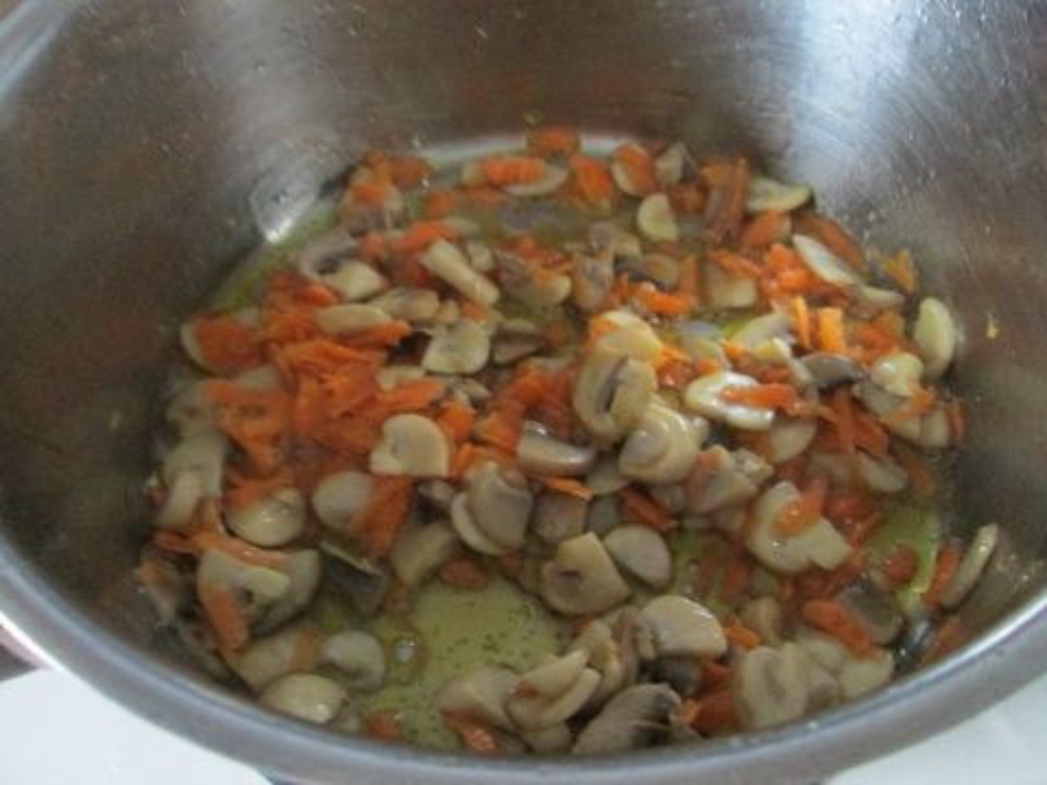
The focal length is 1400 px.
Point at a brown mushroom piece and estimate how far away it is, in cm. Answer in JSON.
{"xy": [629, 720], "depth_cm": 30.9}
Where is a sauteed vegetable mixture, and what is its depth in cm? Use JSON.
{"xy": [563, 456], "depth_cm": 35.2}
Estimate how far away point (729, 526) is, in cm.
35.5
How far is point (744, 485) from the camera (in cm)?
35.0
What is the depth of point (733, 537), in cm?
35.7
